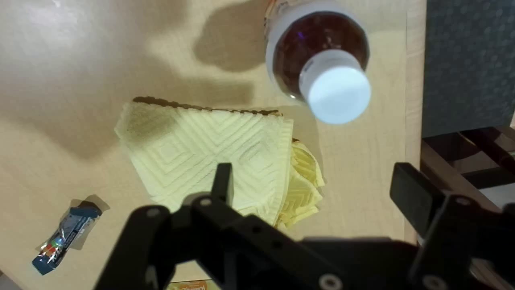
[request] The cap — how wide is it in reality? Tell me briefly.
[reply] Around 2.9 centimeters across.
[request] Please tell me the depth of the pale-yellow cloth at 179,140 as seen from the camera. Answer in a sentence.
[reply] It's 35.5 centimeters away.
